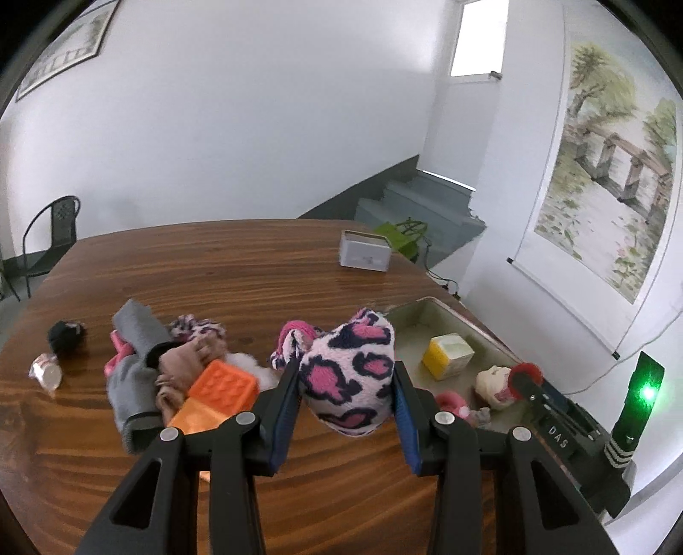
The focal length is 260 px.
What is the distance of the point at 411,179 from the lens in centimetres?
204.1

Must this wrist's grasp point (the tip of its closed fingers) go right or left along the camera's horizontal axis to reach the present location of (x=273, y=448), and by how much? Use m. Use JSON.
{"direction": "left", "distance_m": 0.021}

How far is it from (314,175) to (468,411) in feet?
6.243

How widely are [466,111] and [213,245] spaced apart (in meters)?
1.898

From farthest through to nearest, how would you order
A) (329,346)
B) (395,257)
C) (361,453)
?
(395,257)
(361,453)
(329,346)

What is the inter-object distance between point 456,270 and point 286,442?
63.61 inches

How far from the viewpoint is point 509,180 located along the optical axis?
1136 mm

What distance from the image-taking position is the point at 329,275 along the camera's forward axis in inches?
20.86

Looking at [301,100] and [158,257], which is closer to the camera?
[158,257]

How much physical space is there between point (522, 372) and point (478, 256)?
4.665 ft

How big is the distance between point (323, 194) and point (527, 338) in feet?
5.564

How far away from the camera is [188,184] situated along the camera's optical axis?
147.9cm

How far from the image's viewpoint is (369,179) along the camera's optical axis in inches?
76.13

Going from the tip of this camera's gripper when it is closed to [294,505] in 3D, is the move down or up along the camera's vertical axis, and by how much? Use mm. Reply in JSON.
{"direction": "down", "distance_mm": 146}

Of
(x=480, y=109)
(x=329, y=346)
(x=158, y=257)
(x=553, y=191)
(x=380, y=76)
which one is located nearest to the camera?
(x=329, y=346)

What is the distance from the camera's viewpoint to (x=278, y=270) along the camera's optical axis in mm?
509

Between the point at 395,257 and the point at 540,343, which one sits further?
the point at 540,343

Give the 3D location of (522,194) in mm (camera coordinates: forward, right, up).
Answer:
(1071, 935, 559)

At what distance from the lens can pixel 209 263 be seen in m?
0.482

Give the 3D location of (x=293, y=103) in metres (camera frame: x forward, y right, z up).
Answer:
(1.397, -0.356, 1.340)

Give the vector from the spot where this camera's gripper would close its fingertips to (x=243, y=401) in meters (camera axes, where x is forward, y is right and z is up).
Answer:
(0.075, -0.089, -0.054)

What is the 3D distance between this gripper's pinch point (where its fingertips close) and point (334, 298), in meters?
0.334

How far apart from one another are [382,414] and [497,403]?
0.262 m

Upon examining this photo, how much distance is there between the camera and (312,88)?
1361 millimetres

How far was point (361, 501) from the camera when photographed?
0.190m

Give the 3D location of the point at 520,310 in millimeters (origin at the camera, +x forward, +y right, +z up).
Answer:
(1164, 924, -53)
